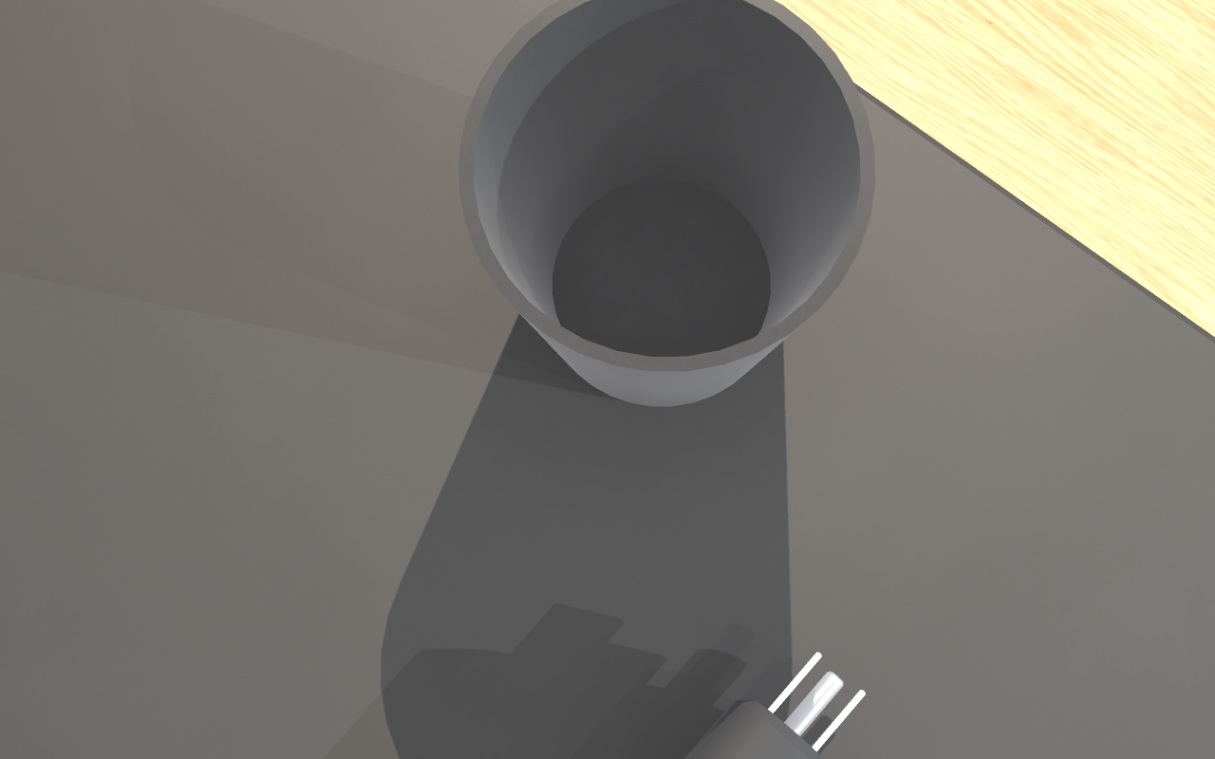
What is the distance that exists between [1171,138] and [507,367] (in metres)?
0.844

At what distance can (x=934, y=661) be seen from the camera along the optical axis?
1.800 feet

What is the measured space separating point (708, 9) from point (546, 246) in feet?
0.289

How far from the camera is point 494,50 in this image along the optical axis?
1.903 ft

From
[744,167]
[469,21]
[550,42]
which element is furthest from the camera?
[469,21]

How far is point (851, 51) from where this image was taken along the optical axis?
1336 mm

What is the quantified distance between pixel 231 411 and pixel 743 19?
164 millimetres

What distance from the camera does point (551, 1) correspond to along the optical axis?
22.94 inches

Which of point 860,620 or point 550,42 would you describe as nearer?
point 550,42

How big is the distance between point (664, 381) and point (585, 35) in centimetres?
7.4

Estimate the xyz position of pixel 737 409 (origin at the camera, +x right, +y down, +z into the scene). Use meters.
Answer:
(0.031, 0.007, 0.561)

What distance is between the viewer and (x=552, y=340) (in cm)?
46.7

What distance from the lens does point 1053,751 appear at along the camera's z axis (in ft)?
1.785

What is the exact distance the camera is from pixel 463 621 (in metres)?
0.552

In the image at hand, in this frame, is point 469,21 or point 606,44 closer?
point 606,44

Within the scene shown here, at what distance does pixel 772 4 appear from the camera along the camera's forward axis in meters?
0.477

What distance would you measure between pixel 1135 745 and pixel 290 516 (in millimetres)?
204

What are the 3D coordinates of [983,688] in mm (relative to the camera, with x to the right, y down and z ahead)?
(88, 72, 547)

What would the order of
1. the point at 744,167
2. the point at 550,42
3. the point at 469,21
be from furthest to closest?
1. the point at 469,21
2. the point at 744,167
3. the point at 550,42

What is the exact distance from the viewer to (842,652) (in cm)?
54.9

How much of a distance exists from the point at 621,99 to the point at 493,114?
5.3 cm

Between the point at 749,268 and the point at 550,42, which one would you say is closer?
the point at 550,42

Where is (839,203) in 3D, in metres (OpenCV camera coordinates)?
(0.048, -0.036, 0.488)
